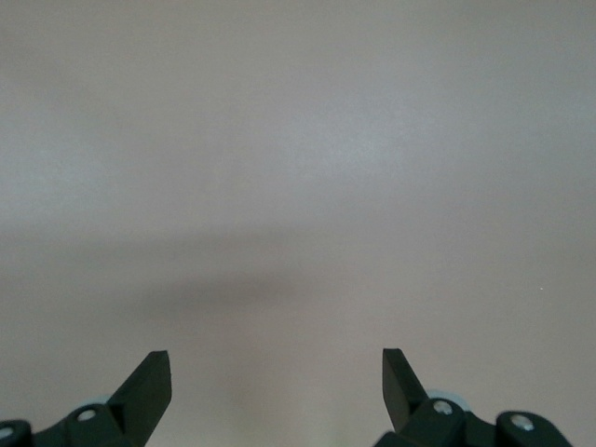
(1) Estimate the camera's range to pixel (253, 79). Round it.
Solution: 60 cm.
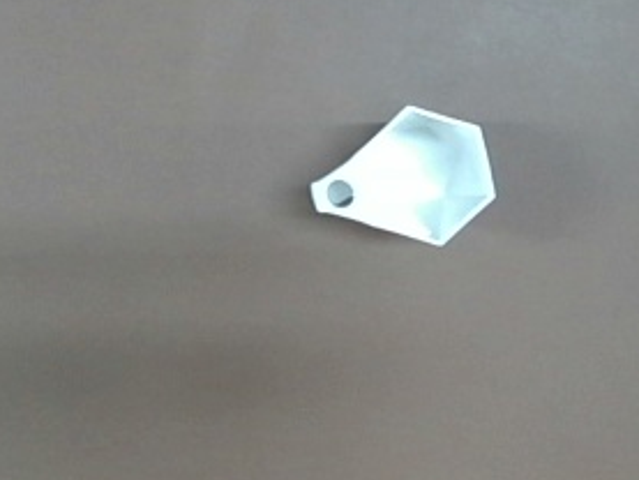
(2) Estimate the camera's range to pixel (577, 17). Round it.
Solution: 61 cm.
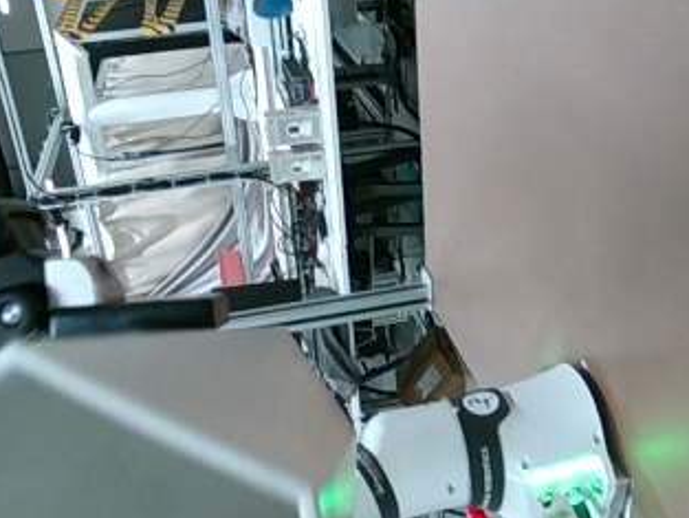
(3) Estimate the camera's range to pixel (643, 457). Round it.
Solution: 80 cm.
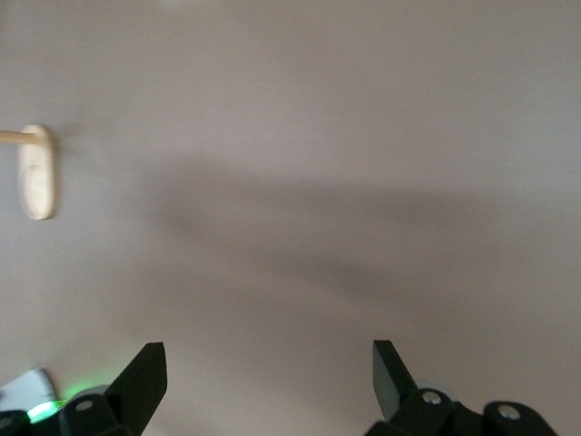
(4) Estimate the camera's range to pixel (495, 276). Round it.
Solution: 34 cm.
